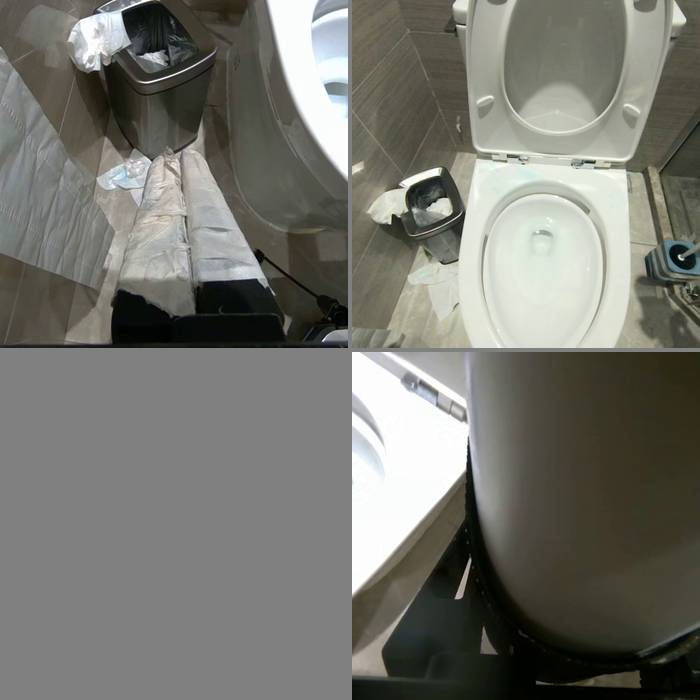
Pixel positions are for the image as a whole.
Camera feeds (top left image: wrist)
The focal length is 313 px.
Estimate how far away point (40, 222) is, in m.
0.258
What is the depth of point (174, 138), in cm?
75.8
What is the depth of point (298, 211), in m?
0.644
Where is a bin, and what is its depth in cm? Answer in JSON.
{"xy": [159, 91], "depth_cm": 57.2}
